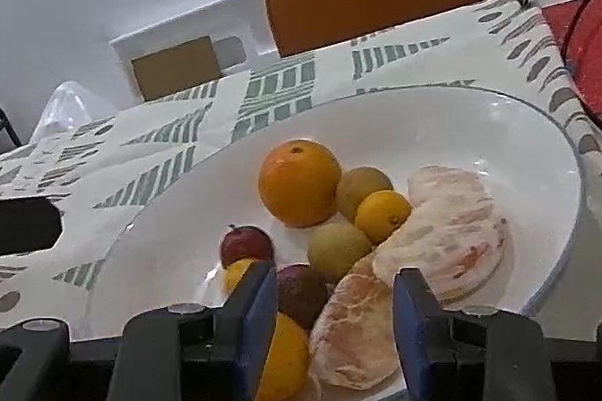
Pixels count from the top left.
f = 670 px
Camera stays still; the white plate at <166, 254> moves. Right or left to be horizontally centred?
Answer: Right.
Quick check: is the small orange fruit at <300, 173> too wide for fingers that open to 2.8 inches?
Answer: No.
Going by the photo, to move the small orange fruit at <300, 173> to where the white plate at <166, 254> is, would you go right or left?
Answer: Left.
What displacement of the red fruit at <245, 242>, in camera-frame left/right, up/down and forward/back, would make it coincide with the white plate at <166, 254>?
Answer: 1.6 inches to the left / 0.4 inches down / 0.6 inches forward.
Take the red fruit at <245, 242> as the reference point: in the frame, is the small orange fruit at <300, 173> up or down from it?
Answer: Up.
